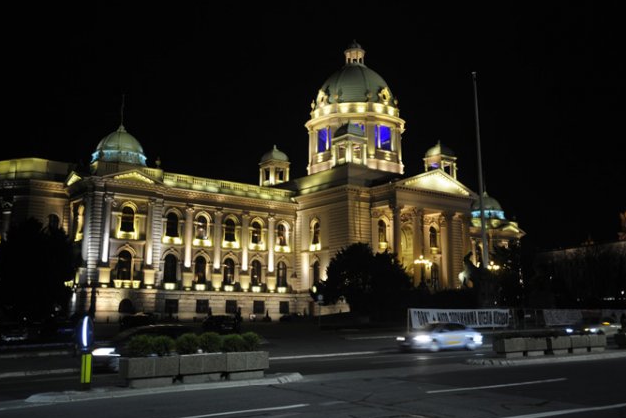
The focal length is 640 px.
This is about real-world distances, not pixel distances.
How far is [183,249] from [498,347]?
52376 millimetres

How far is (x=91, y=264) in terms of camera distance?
2455 inches

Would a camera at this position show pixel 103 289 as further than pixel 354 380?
Yes

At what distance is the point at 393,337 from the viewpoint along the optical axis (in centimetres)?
4082

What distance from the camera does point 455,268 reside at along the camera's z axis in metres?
77.2

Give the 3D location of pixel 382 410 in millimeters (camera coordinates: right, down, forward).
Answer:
(1331, 3857, 12259)

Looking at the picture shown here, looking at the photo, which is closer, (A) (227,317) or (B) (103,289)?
(A) (227,317)

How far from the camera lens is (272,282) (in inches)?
2998

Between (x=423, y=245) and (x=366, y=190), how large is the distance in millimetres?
9858

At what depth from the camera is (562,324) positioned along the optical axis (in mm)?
47676

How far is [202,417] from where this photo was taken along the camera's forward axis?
11.6 meters

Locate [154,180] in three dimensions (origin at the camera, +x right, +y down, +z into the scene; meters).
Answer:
(-16.62, -2.99, 67.36)

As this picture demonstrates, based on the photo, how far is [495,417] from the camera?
1145 centimetres

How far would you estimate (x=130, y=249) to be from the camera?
65.5 metres

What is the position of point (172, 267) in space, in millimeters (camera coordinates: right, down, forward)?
(-15326, 6382, 70073)

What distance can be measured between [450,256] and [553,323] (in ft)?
98.7

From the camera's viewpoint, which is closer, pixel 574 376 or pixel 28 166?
pixel 574 376

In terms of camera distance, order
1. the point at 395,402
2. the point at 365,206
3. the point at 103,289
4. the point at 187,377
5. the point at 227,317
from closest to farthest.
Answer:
the point at 395,402
the point at 187,377
the point at 227,317
the point at 103,289
the point at 365,206

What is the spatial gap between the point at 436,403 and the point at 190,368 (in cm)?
654

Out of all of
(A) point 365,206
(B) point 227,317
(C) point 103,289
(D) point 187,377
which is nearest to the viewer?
(D) point 187,377

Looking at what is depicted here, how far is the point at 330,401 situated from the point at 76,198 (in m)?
59.5

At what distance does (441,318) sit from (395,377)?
21.5 m

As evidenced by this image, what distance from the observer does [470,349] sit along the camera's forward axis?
3099 centimetres
